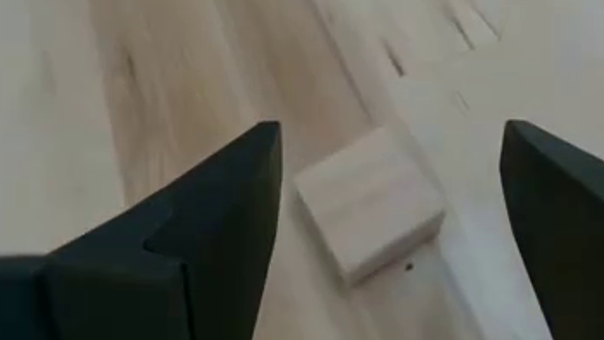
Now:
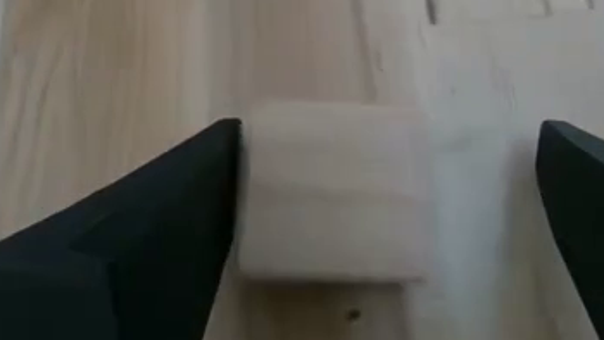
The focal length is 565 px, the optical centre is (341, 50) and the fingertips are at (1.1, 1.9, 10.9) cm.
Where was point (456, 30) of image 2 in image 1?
[418, 76]
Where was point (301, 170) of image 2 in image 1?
[341, 194]
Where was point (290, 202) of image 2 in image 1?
[345, 217]
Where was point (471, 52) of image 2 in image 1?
[433, 87]
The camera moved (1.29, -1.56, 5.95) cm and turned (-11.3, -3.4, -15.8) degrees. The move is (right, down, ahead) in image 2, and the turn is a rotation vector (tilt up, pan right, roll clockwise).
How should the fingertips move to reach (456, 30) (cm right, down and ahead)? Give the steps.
Match in image 1: (418, 76)
Lens distortion: small
With the camera's turn undone = (418, 76) rotated by (11.3, 3.4, 15.8) degrees = (458, -10)
Parallax in y = -10 - 30 = -40 px
Pixels from centre = -10 - 50 = -60 px
Depth = (focal length * move down - pixels from centre * move ahead) / parallax = (565 * (-1.56) - (-60) * 5.95) / (-40) = (-881.4 - (-357)) / (-40) = -524.4 / (-40) = 13.1 cm
Right of the camera = (x - centre x) * depth / focal length = (456 - 341) * 13.1 / 565 = 2.7 cm
Down from the camera = (y - centre y) * depth / focal length = (30 - 50) * 13.1 / 565 = -0.5 cm
Offset = (right, down, depth) - fingertips = (2.7, -0.5, 13.1) - (1.1, 1.9, 10.9) = (1.6, -2.4, 2.2) cm
Would closing now pinch that exact spot? no
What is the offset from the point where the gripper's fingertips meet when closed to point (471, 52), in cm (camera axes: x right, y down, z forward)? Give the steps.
Match in image 1: (433, 87)
Lens distortion: small
With the camera's turn undone = (433, 87) rotated by (11.3, 3.4, 15.8) degrees = (469, 5)
Parallax in y = 5 - 52 = -47 px
Pixels from centre = 5 - 50 = -45 px
Depth = (focal length * move down - pixels from centre * move ahead) / parallax = (565 * (-1.56) - (-45) * 5.95) / (-47) = (-881.4 - (-267.75)) / (-47) = -613.65 / (-47) = 13.1 cm
Right of the camera = (x - centre x) * depth / focal length = (471 - 341) * 13.1 / 565 = 3.0 cm
Down from the camera = (y - centre y) * depth / focal length = (52 - 50) * 13.1 / 565 = 0.0 cm
Offset = (right, down, depth) - fingertips = (3.0, 0.0, 13.1) - (1.1, 1.9, 10.9) = (1.9, -1.9, 2.2) cm
Would closing now pinch that exact spot? no
